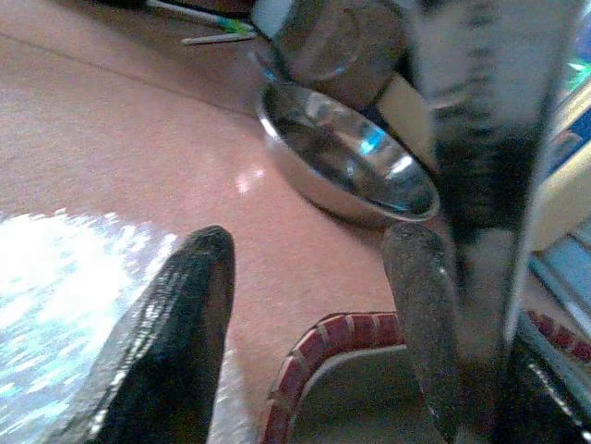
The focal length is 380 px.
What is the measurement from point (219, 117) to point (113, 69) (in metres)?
0.079

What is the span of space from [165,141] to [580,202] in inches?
12.66

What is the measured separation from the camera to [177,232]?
181 millimetres

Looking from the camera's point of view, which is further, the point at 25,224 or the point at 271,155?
the point at 271,155

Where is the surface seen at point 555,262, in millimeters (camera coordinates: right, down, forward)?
(287, 51, 400)

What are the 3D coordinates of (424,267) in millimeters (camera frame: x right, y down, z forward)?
(28, 11, 78)

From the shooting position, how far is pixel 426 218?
0.884 feet

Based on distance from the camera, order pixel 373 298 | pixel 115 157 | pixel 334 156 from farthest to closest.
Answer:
pixel 334 156 → pixel 373 298 → pixel 115 157

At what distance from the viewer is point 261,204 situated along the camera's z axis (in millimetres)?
232

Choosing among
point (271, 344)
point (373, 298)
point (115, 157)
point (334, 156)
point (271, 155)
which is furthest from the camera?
point (334, 156)

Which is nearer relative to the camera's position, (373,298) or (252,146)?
(373,298)

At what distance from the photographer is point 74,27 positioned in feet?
0.903

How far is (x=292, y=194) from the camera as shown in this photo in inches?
10.13

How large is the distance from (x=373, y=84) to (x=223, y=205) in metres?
0.270

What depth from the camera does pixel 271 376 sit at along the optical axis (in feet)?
0.506

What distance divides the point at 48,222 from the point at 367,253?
18.4 centimetres

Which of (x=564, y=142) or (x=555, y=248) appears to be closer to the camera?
(x=564, y=142)

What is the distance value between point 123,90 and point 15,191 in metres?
0.120

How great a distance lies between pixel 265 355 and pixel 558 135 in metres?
0.269

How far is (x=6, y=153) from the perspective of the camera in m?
0.166

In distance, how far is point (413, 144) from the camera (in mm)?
383

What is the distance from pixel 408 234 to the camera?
3.54 inches

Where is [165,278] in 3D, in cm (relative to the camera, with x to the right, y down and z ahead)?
(-2.4, 1.2, 6.8)
